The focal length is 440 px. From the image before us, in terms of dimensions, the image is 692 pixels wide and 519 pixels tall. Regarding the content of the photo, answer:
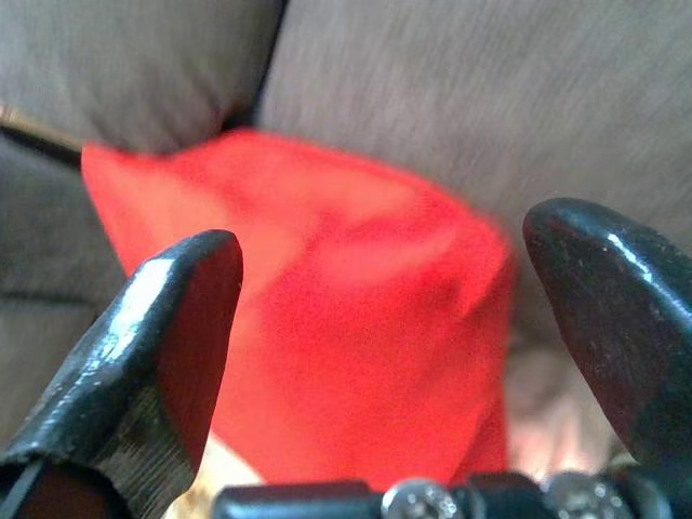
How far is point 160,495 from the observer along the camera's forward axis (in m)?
0.064

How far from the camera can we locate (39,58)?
8.82 inches

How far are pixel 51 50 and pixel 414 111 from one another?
0.621ft

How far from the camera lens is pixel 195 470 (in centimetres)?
7.4

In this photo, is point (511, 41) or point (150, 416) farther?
point (511, 41)

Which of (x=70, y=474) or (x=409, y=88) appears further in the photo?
(x=409, y=88)

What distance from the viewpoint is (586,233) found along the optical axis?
7.8 centimetres

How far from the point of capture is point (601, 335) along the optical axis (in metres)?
0.076

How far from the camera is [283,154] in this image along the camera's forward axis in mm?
223

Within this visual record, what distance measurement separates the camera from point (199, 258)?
76 mm

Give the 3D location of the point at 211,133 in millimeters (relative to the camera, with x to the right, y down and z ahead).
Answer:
(-75, -67, 248)

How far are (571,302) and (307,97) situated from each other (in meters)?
0.161

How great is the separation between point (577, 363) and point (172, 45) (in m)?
0.233

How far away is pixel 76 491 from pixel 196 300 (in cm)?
3.0

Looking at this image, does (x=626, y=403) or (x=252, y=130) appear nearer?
(x=626, y=403)

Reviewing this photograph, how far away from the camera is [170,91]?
0.231 meters

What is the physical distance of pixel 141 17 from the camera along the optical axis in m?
0.220

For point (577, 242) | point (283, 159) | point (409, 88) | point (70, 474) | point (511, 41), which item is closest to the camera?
point (70, 474)

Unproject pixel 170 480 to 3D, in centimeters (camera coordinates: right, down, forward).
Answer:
(-2.6, 3.5, 6.6)

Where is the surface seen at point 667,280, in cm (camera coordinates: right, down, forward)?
(4.7, 0.4, 6.3)

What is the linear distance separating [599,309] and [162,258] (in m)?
0.076

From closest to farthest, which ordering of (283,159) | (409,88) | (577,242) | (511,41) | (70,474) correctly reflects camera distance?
(70,474), (577,242), (511,41), (409,88), (283,159)
